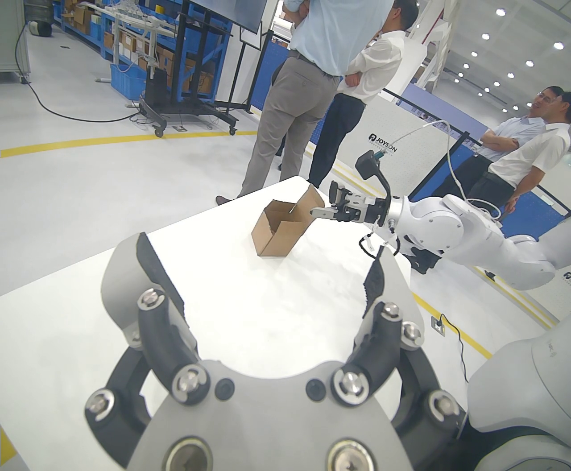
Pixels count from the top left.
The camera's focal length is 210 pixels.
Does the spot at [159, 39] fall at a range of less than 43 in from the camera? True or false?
false
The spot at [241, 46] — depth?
approx. 2707 mm
